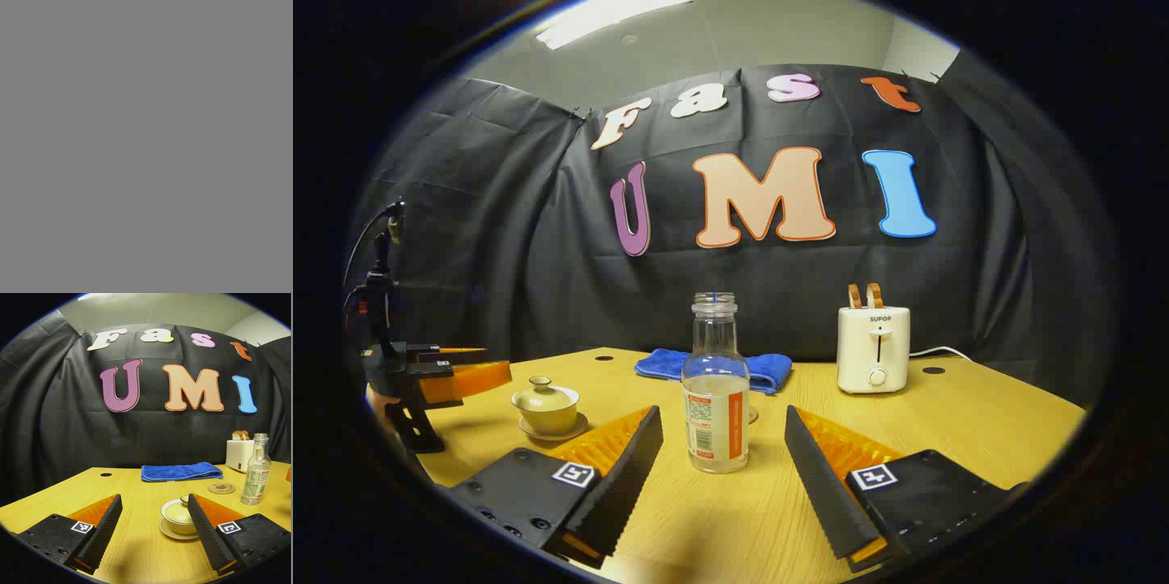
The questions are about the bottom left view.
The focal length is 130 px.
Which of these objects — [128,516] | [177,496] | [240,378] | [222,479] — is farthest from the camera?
[240,378]

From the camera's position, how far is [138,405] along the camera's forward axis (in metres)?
0.630

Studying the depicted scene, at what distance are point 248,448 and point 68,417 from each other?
915 mm

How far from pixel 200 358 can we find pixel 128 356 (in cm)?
43.2

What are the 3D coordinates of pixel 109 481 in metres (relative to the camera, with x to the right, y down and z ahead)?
(-0.146, 0.190, 0.475)

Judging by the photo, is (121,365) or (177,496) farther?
(121,365)

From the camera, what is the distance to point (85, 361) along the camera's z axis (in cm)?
63.2

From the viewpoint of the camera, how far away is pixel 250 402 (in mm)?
561

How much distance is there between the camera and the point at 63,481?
40.6 cm

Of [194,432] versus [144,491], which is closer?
[144,491]

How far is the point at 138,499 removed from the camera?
313 millimetres

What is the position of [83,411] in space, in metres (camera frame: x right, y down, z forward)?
(-0.350, -0.172, 0.655)

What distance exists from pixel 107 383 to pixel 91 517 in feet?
2.331

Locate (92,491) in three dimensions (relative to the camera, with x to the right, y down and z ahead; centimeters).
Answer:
(-17.1, 18.8, 35.3)

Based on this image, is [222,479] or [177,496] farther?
[222,479]

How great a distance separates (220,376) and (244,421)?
33.5cm

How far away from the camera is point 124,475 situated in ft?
1.827

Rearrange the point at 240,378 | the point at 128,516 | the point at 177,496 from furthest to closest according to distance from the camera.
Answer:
the point at 240,378
the point at 177,496
the point at 128,516

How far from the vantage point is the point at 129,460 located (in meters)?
0.672

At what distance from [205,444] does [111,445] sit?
0.499 m

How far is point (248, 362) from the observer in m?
0.568

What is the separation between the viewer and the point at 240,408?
578 millimetres

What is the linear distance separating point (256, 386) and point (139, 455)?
0.892m
